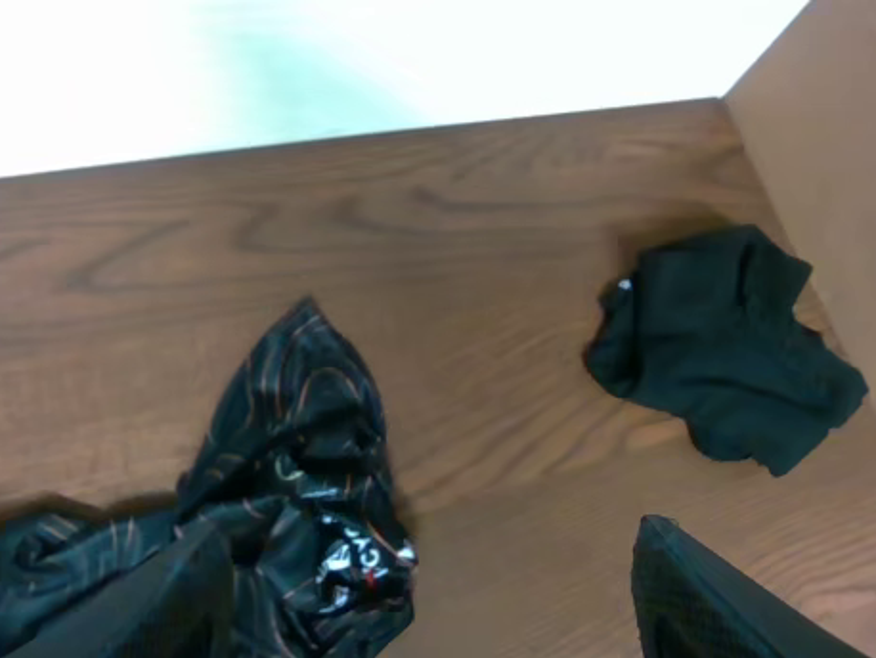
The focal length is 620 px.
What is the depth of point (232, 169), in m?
0.555
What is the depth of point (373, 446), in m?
0.486
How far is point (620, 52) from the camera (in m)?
0.587
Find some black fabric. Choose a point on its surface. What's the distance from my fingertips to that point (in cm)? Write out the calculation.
Where the fingertips would meet: at (427, 569), depth: about 9.5 cm
Black fabric: at (704, 352), depth: about 51.9 cm
Forward = object depth - fingertip depth = 51.9 - 9.5 = 42.4 cm
Right of the fingertips: about 23.2 cm
Down from the fingertips: about -2.5 cm
Distance = sqrt(forward^2 + right^2 + down^2) = sqrt(42.4^2 + 23.2^2 + (-2.5)^2) = 48.4 cm
